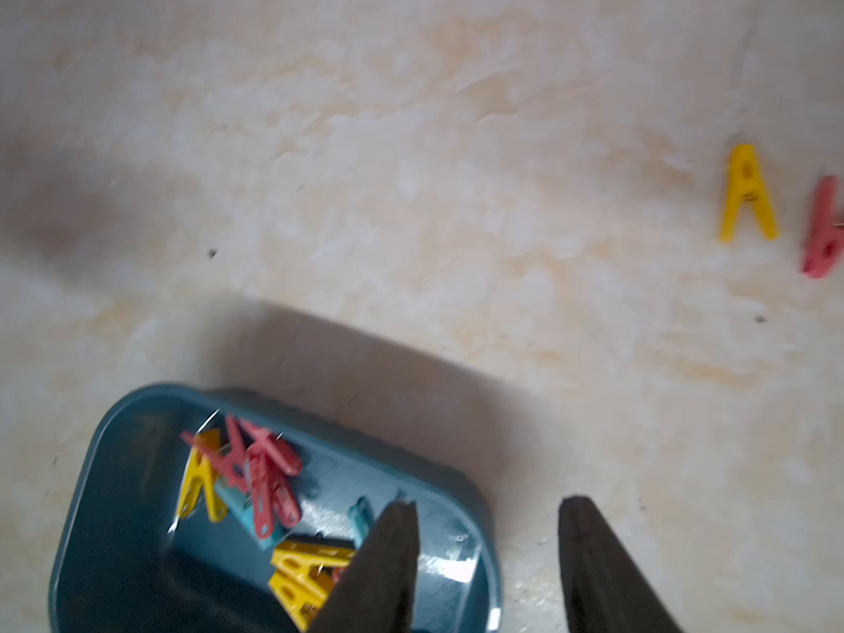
Suppose you drive the end effector forward by 3 inches. Would you still come up short of the red clothespin at (832, 237)? (yes/no) Yes.
For the next grasp on the red clothespin at (832, 237), shift left or shift right? Right.
